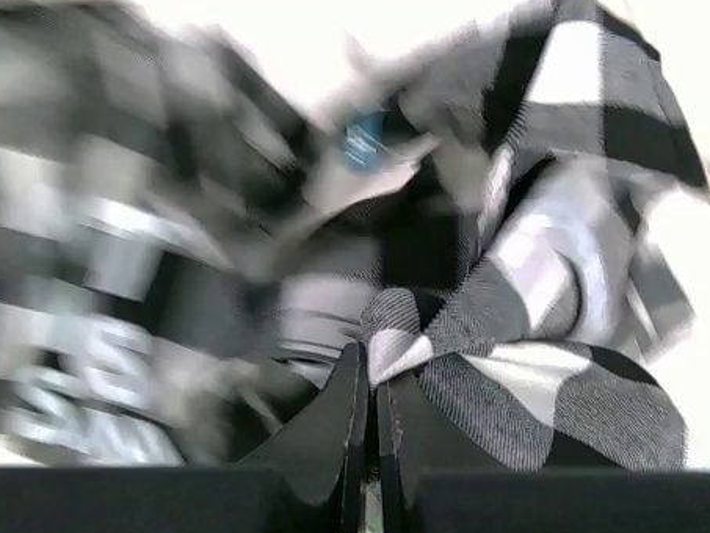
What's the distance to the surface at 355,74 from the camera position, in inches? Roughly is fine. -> The surface at 355,74 sits about 15 inches away.
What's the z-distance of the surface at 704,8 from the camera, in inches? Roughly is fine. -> Depth: 15 inches.
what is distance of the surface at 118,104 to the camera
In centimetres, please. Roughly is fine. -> Depth: 27 centimetres.
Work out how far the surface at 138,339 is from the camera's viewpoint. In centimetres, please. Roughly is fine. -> The depth is 27 centimetres.
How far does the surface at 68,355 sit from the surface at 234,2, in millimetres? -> Close to 225 millimetres.
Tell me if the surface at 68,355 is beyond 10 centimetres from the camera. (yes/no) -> yes
